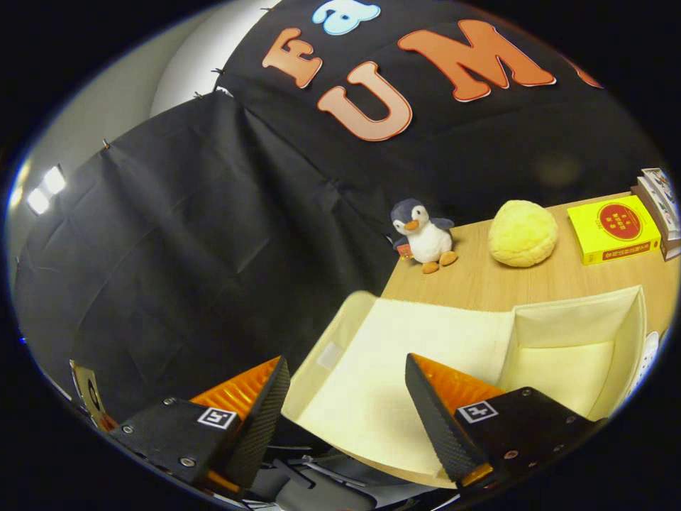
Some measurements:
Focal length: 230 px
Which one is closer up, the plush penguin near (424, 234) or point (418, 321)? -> point (418, 321)
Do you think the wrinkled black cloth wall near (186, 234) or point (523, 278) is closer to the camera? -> point (523, 278)
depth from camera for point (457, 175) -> about 67.6 cm
